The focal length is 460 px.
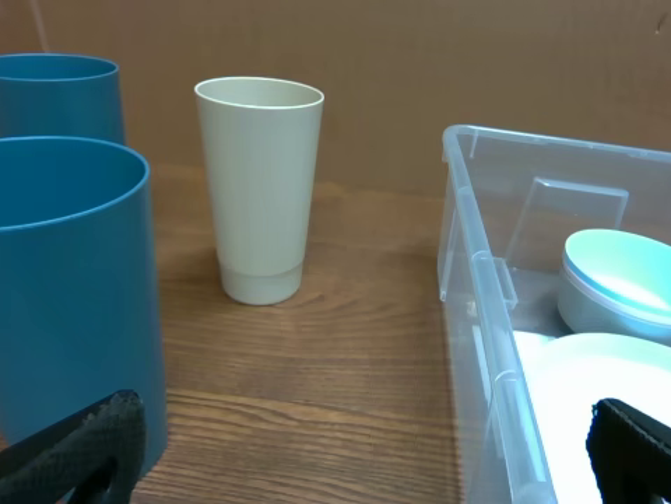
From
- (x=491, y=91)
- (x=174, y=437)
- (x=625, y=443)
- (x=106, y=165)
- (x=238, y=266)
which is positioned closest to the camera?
(x=625, y=443)

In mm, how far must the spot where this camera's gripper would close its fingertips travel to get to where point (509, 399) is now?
67

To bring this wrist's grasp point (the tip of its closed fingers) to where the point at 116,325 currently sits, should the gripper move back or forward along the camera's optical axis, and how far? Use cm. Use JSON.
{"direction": "forward", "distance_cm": 9.8}

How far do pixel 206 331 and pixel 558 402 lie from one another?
0.257 meters

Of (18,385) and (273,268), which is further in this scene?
(273,268)

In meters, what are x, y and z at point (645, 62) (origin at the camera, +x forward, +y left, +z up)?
(0.495, -0.359, 0.220)

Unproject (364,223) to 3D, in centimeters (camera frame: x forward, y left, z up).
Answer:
(52.6, -3.4, 3.3)

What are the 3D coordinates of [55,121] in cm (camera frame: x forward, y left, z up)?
(31.5, 18.6, 8.7)

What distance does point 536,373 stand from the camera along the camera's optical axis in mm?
288

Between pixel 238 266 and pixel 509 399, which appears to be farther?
pixel 238 266

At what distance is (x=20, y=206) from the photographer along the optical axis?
8.84 inches

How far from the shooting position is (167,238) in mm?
470

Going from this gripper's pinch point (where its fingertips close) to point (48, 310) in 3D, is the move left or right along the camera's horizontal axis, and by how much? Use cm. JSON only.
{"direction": "left", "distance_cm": 11.0}

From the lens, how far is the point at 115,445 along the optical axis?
8.8 cm

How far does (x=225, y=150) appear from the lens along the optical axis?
30.8 centimetres

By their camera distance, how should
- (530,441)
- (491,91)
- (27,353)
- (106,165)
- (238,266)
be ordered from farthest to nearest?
(491,91)
(238,266)
(106,165)
(27,353)
(530,441)

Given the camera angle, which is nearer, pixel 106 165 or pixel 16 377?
pixel 16 377

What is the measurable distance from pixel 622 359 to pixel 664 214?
190 millimetres

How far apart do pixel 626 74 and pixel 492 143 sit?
250mm

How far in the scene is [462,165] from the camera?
0.317m

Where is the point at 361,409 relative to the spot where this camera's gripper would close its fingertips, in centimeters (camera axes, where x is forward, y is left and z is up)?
(20.4, -1.1, -7.0)

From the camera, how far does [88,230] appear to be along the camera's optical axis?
16.5 cm

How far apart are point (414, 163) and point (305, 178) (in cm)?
29.4

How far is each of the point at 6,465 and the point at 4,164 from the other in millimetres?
192

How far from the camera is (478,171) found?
0.416 m

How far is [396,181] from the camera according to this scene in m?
0.611

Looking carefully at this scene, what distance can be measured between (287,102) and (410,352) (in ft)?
0.714
